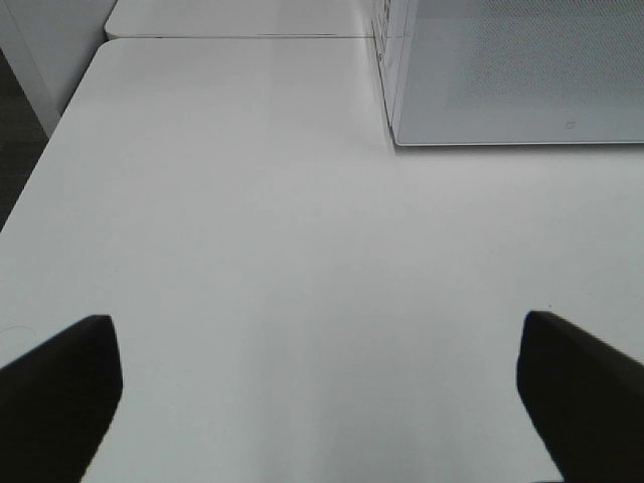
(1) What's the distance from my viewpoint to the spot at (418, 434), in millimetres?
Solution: 336 millimetres
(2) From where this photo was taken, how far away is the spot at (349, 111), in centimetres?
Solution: 58.1 centimetres
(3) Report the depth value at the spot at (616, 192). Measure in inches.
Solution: 19.2 inches
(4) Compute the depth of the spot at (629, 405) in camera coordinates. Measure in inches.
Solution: 3.3 inches
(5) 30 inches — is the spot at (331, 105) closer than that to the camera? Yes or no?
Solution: Yes
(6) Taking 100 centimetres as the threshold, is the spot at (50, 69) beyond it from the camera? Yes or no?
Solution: No
